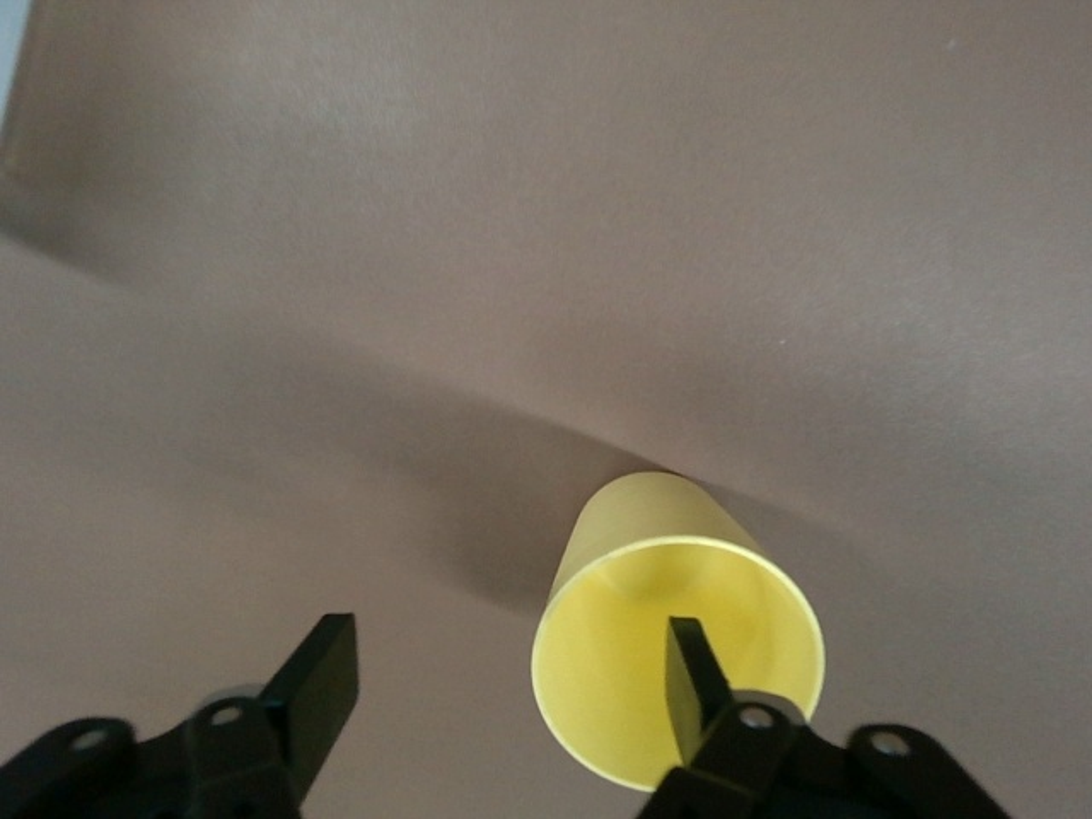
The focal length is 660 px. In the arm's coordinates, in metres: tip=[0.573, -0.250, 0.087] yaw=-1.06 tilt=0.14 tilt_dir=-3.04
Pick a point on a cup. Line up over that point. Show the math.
Cup: pixel (630, 599)
Where the gripper would land: (536, 534)
Error right in the picture ≈ 0.035 m
Error up in the picture ≈ -0.024 m
Picture right, in the arm's axes = (cos(yaw), sin(yaw)) = (cos(-1.06), sin(-1.06)) = (0.489, -0.872)
Picture up, in the arm's axes = (-sin(yaw), cos(yaw)) = (0.872, 0.489)
Move = error right × picture right + error up × picture up = 0.035 × (0.489, -0.872) + (-0.024) × (0.872, 0.489) = (-0.004, -0.042) m
Goal = tip + move = (0.573, -0.250) + (-0.004, -0.042) = (0.569, -0.292) m
Length of the move = √((-0.004)² + (-0.042)²) = 0.042 m
Lined up before moving (within 0.02 m)? 0.042 ≥ 0.02, so no
